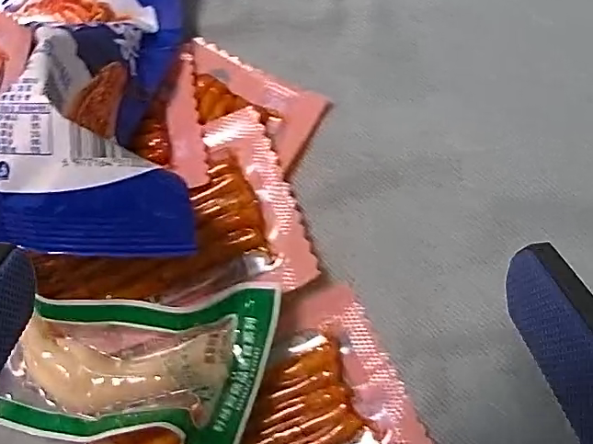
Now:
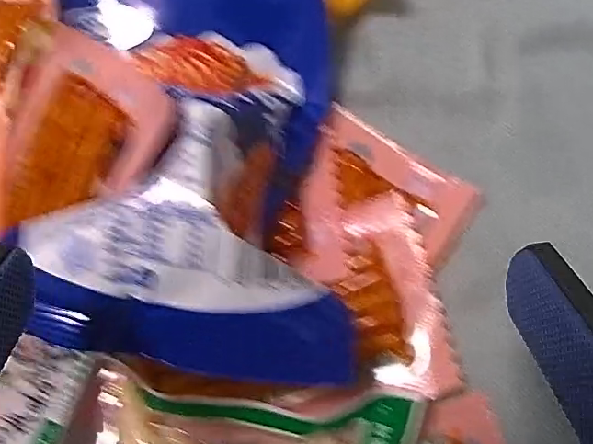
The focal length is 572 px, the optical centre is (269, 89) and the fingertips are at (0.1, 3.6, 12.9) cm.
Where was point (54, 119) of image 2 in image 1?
out of view
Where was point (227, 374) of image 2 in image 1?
[81, 252]
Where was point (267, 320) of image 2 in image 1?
[104, 192]
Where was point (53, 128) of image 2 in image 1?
out of view
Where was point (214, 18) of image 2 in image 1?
out of view
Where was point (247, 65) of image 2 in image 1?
[110, 8]
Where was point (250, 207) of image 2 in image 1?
[103, 115]
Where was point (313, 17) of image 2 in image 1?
out of view
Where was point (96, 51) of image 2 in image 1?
out of view
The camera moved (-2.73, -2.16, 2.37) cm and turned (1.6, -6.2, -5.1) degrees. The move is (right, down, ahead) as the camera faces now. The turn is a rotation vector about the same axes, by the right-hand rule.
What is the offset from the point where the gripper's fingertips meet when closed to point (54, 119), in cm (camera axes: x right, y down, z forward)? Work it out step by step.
Same point in image 1: out of view, so can't triangulate
Estimated depth ≈ 18.4 cm
Right of the camera ≈ -7.3 cm
Down from the camera ≈ 1.0 cm
Offset = (right, down, depth) − fingertips = (-7.3, 1.0, 18.4) − (0.1, 3.6, 12.9) = (-7.4, -2.6, 5.5) cm
Between the fingers? no
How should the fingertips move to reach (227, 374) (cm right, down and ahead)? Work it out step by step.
Same point in image 1: (81, 252)
Lens distortion: too large to triangulate
Estimated depth ≈ 12.2 cm
Right of the camera ≈ -1.0 cm
Down from the camera ≈ 6.7 cm
Offset = (right, down, depth) − fingertips = (-1.0, 6.7, 12.2) − (0.1, 3.6, 12.9) = (-1.1, 3.1, -0.7) cm
Between the fingers? no
